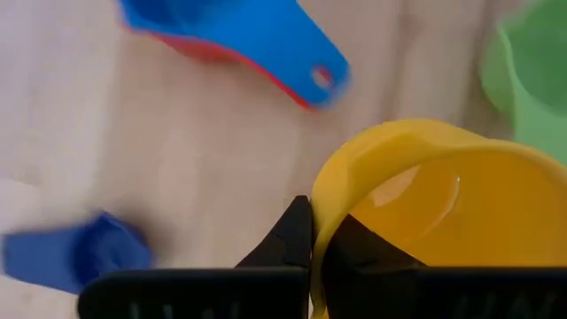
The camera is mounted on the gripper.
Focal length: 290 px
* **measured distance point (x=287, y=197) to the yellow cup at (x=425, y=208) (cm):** 8.9
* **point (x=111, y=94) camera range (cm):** 20.7
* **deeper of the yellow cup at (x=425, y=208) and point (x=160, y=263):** point (x=160, y=263)
